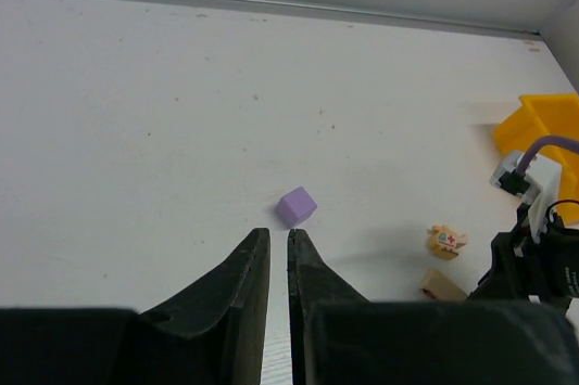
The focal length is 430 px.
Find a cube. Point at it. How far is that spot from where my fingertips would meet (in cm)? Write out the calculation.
Where the fingertips would meet: at (277, 237), depth ≈ 14.9 cm
Cube: at (297, 205), depth ≈ 43.6 cm
Forward = object depth - fingertip depth = 43.6 - 14.9 = 28.7 cm
Right of the fingertips ≈ 0.9 cm
Down from the fingertips ≈ -0.1 cm
Straight-line distance = sqrt(forward^2 + right^2 + down^2) = sqrt(28.7^2 + 0.9^2 + (-0.1)^2) = 28.7 cm
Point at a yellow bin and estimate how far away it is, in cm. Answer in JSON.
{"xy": [559, 114], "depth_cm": 61.4}
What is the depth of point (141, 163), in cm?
44.3
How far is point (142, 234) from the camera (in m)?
0.406
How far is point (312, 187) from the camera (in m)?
0.487
